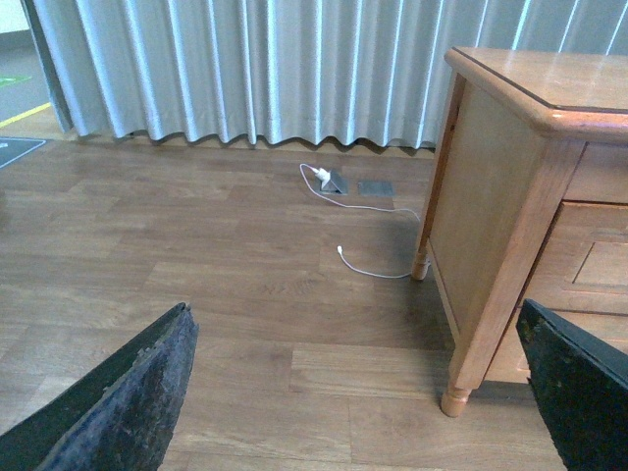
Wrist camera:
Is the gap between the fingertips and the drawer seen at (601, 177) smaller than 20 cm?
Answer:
No
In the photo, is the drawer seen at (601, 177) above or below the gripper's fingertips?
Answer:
Above
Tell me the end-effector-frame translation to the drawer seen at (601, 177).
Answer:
Right: 28.1 cm, down: 7.0 cm and forward: 29.2 cm
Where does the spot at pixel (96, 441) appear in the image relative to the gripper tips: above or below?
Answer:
Below
